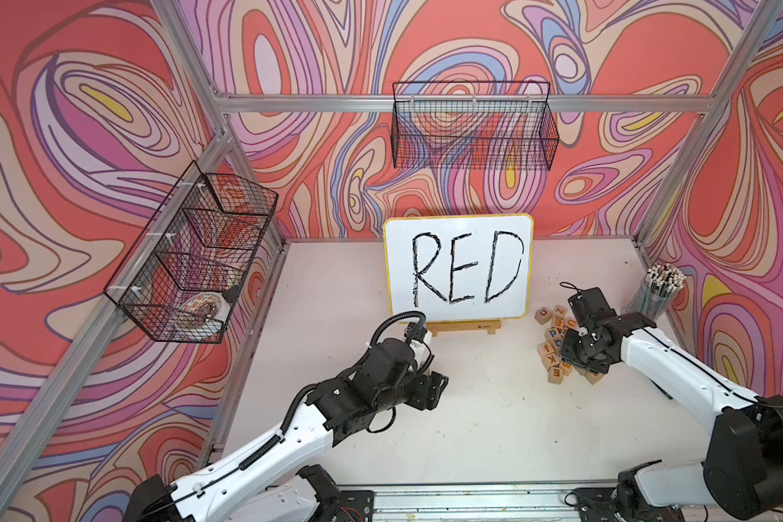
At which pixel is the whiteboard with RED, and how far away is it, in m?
(440, 268), 0.914 m
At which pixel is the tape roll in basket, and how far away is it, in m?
(215, 305), 0.737 m
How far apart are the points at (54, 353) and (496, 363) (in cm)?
81.5
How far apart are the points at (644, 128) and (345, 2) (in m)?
0.776
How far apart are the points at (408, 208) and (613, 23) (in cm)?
68.5
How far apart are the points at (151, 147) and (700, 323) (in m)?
1.310
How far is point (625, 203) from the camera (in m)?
1.171
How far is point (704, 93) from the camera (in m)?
0.906
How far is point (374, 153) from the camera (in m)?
1.036
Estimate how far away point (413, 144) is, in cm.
102.4
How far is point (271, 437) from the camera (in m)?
0.487
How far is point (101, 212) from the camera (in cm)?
62.0
